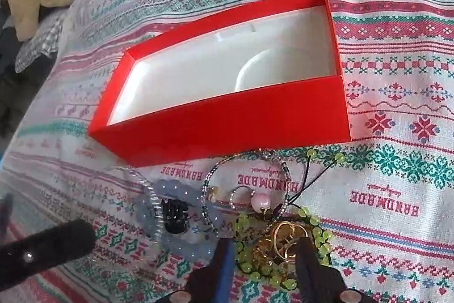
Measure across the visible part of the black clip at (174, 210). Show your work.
True span: about 2.5 cm
Endpoints: (174, 198), (174, 233)
Apparent span = 233 - 198 = 35 px
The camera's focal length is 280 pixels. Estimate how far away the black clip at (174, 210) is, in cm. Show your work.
Distance from the camera = focal length * true span / apparent span = 280 * 2.5 / 35 = 20.0 cm
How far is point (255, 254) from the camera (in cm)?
15.2
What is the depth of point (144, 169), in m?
0.213
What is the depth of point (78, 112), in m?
0.272
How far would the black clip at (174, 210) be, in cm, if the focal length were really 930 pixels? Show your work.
Distance from the camera = focal length * true span / apparent span = 930 * 2.5 / 35 = 66.4 cm
